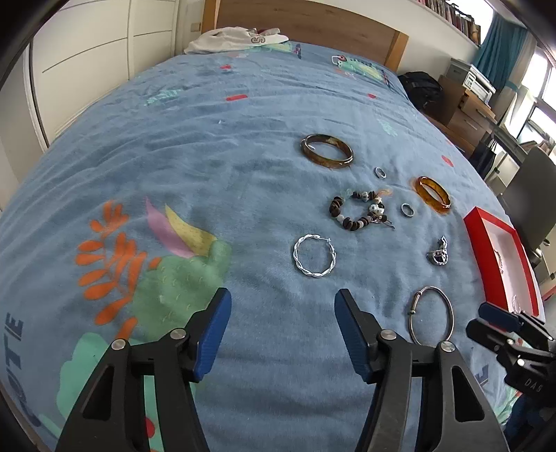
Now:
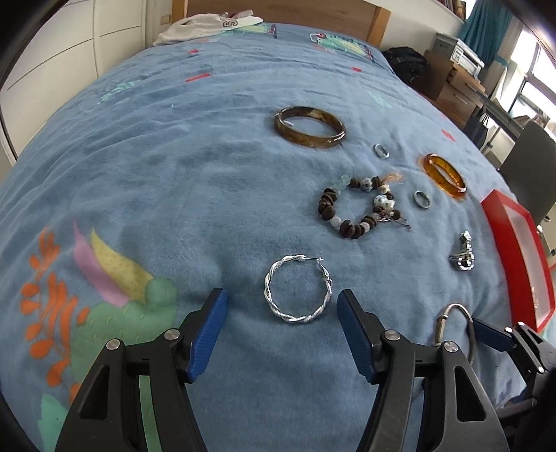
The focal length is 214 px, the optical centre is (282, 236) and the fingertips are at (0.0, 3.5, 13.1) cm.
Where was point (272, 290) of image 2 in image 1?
[298, 254]
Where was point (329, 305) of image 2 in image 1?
[333, 269]
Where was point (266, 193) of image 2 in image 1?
[295, 195]
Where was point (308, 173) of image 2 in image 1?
[324, 185]
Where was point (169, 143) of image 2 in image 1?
[223, 152]
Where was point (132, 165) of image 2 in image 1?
[196, 164]
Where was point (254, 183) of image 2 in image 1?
[287, 188]
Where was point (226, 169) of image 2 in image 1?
[269, 177]
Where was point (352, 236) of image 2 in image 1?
[351, 228]
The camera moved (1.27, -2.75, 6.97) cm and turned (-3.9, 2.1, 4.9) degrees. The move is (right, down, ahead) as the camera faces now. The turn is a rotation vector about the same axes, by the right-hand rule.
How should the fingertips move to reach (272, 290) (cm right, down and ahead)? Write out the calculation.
Same point in image 1: (298, 254)
Lens distortion: small
Corrected for the turn = (298, 254) rotated by (3.9, -2.1, -4.9) degrees = (291, 238)
Shift in y = 238 − 290 = -52 px
Pixels from centre = 238 − 236 = 2 px
Depth = (focal length × move down − pixels from centre × move ahead) / shift = (214 × (-2.75) − 2 × 6.97) / (-52) = (-588.5 − 13.94) / (-52) = -602.44 / (-52) = 11.6 cm
Right of the camera = (x − centre x) × depth / focal length = (272 − 282) × 11.6 / 214 = -0.5 cm
Down from the camera = (y − centre y) × depth / focal length = (290 − 236) × 11.6 / 214 = 2.9 cm
From the fingertips = (right, down, depth) − fingertips = (-0.5, 2.9, 11.6) − (0.0, 3.5, 13.1) = (-0.5, -0.6, -1.5) cm
Between the fingers? yes
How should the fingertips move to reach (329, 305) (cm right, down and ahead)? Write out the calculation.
Same point in image 1: (333, 269)
Lens distortion: small
Corrected for the turn = (333, 269) rotated by (3.9, -2.1, -4.9) degrees = (326, 250)
Shift in y = 250 − 305 = -55 px
Pixels from centre = 250 − 236 = 14 px
Depth = (focal length × move down − pixels from centre × move ahead) / shift = (214 × (-2.75) − 14 × 6.97) / (-55) = (-588.5 − 97.58) / (-55) = -686.08 / (-55) = 12.5 cm
Right of the camera ≈ 2.9 cm
Down from the camera ≈ 4.2 cm
From the fingertips = (right, down, depth) − fingertips = (2.9, 4.2, 12.5) − (0.0, 3.5, 13.1) = (2.9, 0.7, -0.6) cm
Between the fingers? maybe
